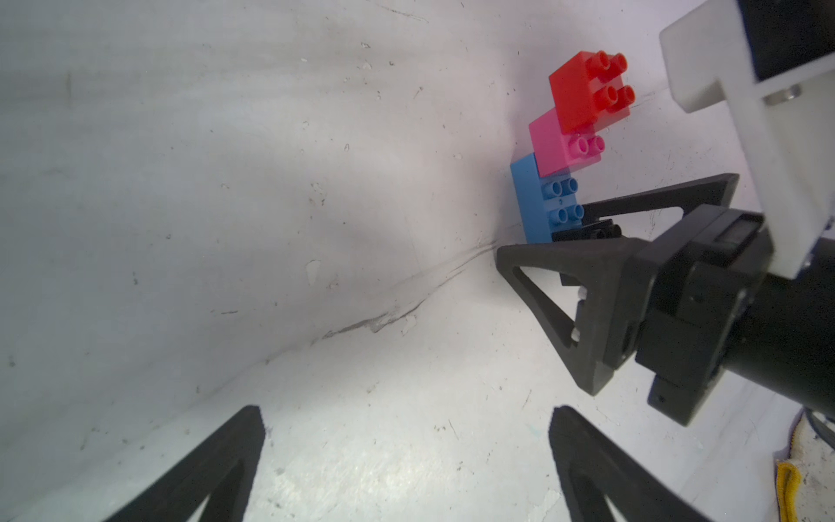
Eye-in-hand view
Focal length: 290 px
The blue brick @ 531,198 lies roughly fifteen centimetres from the fingertips.
Horizontally, the pink brick @ 549,144 is offset from the gripper to the right.
The gripper's vertical error to the red brick @ 571,95, expressed in its own frame, is nine centimetres up.
Measured along the approach axis, the fingertips are short of the pink brick @ 549,144 by twelve centimetres.
To be in line with the red brick @ 571,95, the fingertips should slide nine centimetres right.
The red brick @ 571,95 lies ahead of the gripper tips, along the gripper axis, by twelve centimetres.
